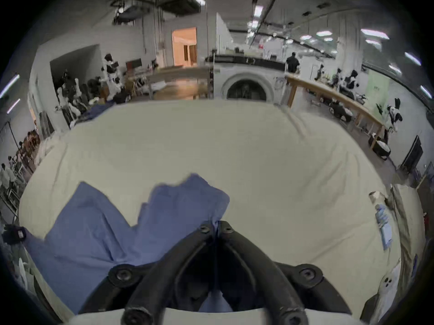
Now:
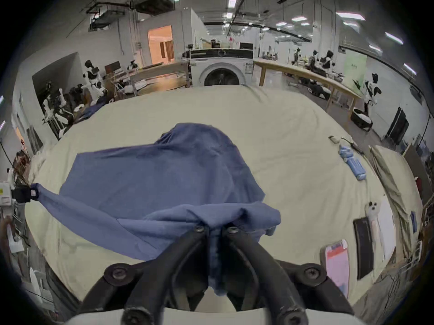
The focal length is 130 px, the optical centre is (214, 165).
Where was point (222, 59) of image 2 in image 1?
[249, 69]
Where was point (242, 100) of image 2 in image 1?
[277, 128]
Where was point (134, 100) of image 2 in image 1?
[143, 105]
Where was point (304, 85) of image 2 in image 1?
[325, 104]
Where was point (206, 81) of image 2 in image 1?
[229, 91]
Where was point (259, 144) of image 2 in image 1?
[303, 217]
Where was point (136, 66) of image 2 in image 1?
[157, 65]
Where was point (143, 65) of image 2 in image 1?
[164, 65]
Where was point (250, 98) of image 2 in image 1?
[285, 126]
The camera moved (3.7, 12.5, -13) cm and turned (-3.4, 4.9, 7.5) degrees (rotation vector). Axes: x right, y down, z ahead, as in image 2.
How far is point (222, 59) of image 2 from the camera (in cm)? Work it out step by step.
Same point in image 1: (249, 69)
Lens distortion: too large to triangulate
Depth ≈ 91.3 cm
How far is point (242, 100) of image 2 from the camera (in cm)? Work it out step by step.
Same point in image 1: (277, 128)
Lens distortion: too large to triangulate
Depth ≈ 57.0 cm
